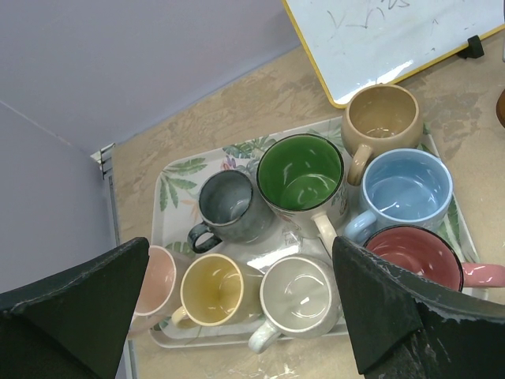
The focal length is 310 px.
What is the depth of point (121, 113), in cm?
62.3
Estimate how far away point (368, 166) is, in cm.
38.2
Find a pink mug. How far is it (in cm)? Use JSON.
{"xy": [413, 248], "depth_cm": 31.2}
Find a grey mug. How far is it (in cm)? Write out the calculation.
Location: (235, 224)
Edge pixels: (203, 185), (240, 243)
Apparent span = √((240 − 203)² + (243 − 185)²) = 69 px
Physical span ≈ 9.4 cm
Distance = focal length × physical span / apparent span = 310 × 9.4 / 69 = 42.2 cm
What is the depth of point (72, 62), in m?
0.51
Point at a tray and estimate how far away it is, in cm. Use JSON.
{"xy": [179, 181], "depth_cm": 55.5}
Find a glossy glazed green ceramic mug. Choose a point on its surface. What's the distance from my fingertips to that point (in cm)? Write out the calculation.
Where the fingertips would meet: pixel (239, 243), depth ≈ 14.8 cm
Glossy glazed green ceramic mug: pixel (302, 185), depth ≈ 44.5 cm
Forward = object depth − fingertip depth = 44.5 − 14.8 = 29.7 cm
Right of the fingertips ≈ 7.5 cm
Down from the fingertips ≈ -3.5 cm
Distance = √(forward² + right² + down²) = √(29.7² + 7.5² + (-3.5)²) = 30.8 cm
